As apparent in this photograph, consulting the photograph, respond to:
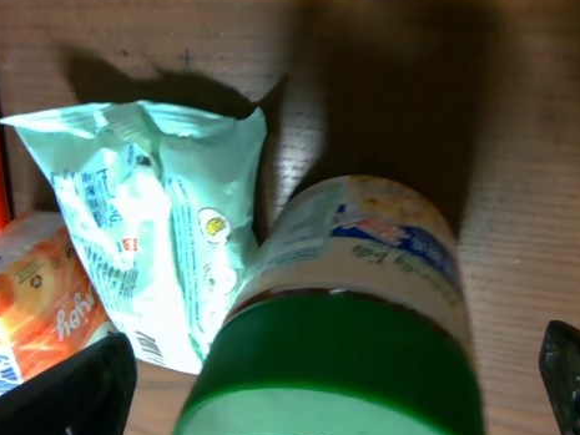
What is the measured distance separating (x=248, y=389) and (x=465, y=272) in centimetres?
10.3

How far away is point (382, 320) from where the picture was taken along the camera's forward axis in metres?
0.08

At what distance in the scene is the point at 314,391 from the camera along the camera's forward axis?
67 millimetres

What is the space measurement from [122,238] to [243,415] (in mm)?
95

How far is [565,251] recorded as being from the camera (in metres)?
0.13

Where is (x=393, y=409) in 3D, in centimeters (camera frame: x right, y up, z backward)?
(1.7, -3.2, -6.5)

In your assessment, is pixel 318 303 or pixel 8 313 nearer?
pixel 318 303

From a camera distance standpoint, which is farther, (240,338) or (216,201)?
(216,201)

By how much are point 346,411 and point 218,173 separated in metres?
0.07

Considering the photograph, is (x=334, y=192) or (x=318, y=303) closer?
(x=318, y=303)

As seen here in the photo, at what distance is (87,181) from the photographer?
0.14m

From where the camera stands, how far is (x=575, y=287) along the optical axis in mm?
135

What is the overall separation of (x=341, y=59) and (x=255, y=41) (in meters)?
0.03

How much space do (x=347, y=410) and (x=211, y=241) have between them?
2.89 inches

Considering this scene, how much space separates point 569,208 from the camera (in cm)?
12.2

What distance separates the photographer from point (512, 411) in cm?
17.5

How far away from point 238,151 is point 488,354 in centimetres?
13.1

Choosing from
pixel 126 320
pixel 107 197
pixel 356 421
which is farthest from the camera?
pixel 126 320

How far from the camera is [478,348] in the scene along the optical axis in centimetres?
16.1

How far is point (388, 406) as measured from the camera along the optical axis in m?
0.07

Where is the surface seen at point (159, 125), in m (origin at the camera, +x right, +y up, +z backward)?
(-0.039, 0.028, -0.127)

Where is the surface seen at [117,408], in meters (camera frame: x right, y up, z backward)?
(-0.038, -0.042, -0.093)

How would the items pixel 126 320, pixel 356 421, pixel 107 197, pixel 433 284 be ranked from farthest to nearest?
1. pixel 126 320
2. pixel 107 197
3. pixel 433 284
4. pixel 356 421
